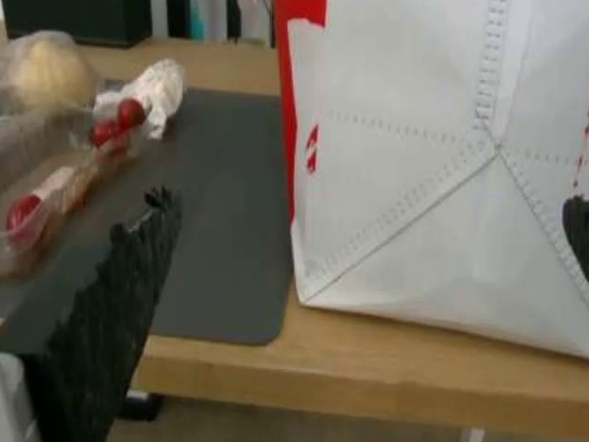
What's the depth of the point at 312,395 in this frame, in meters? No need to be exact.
0.27 meters from the camera.
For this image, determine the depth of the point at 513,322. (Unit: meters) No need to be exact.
0.26 meters from the camera.
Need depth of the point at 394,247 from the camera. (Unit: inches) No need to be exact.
I'd estimate 10 inches.
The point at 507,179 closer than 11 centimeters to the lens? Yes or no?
no
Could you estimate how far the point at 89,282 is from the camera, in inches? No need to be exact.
Depth: 3 inches.
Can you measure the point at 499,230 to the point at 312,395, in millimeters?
The distance is about 128 millimeters.
